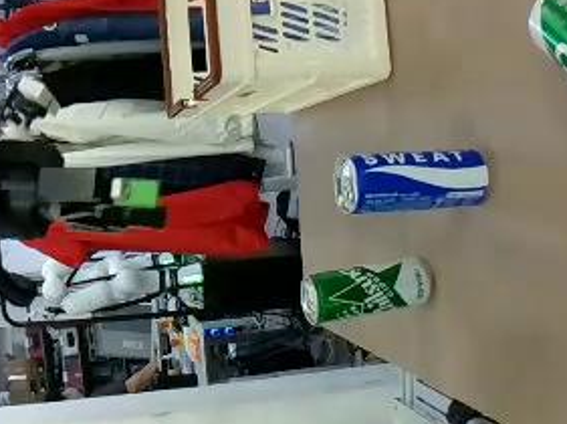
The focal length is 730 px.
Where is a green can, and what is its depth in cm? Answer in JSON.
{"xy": [350, 293], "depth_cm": 72.9}
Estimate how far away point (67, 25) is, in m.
2.11
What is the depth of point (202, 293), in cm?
316.4
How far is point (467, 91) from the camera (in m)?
0.64
